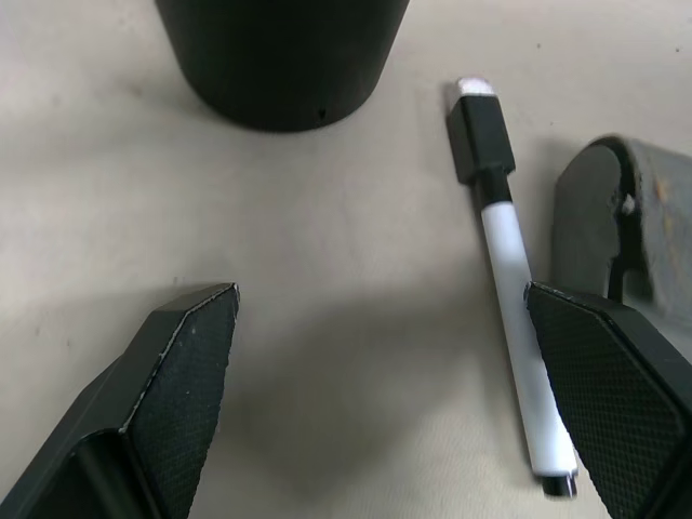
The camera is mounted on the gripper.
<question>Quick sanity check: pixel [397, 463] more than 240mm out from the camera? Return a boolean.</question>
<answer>False</answer>
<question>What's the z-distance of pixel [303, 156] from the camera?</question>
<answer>Pixel [303, 156] is at a depth of 12.0cm.</answer>
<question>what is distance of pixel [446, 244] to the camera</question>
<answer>Looking through the camera, pixel [446, 244] is about 11.7cm away.</answer>
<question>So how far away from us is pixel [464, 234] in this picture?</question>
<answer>Pixel [464, 234] appears at a camera distance of 12.0cm.</answer>
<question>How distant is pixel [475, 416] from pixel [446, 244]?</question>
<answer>The direct distance between pixel [446, 244] and pixel [475, 416] works out to 4.5cm.</answer>
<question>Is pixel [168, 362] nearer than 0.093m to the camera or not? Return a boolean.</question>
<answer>True</answer>
